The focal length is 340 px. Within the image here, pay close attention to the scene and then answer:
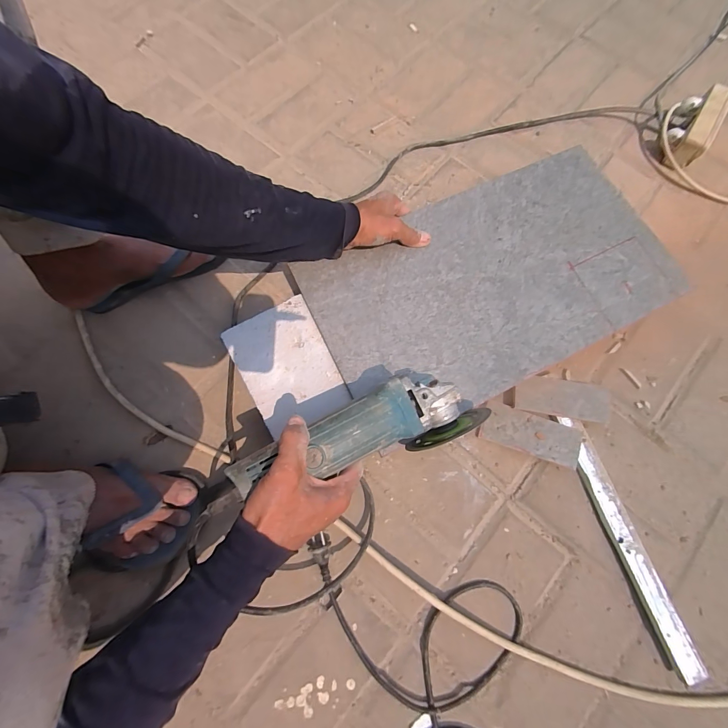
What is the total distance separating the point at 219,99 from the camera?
0.672m

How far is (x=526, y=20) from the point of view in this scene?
2.553ft

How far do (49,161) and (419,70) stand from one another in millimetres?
746

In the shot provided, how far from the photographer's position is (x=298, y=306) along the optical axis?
0.460m

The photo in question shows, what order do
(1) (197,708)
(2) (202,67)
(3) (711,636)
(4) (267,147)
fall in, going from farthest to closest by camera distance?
(2) (202,67)
(4) (267,147)
(3) (711,636)
(1) (197,708)

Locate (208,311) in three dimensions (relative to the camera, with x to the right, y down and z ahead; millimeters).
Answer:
(-245, -82, 539)

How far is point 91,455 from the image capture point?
0.471 meters

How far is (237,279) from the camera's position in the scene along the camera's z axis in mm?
558

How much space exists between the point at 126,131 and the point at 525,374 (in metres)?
0.464

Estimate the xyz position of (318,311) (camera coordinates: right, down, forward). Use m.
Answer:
(-0.059, -0.070, 0.450)

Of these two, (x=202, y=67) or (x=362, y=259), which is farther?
(x=202, y=67)

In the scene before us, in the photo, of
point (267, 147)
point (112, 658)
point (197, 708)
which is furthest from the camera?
point (267, 147)

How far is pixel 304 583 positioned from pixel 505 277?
0.483 meters

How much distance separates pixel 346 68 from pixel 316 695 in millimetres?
1034

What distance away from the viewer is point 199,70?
27.32 inches

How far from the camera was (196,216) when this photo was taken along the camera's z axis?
11.95 inches

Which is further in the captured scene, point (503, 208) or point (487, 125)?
point (487, 125)

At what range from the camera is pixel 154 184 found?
0.277 meters

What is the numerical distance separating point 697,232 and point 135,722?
0.975 metres

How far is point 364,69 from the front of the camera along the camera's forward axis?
2.292 feet

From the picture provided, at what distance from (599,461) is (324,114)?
0.769 meters

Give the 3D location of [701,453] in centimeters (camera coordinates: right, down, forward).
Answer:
(49.7, 13.1, 50.4)

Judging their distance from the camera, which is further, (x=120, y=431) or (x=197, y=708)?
(x=120, y=431)
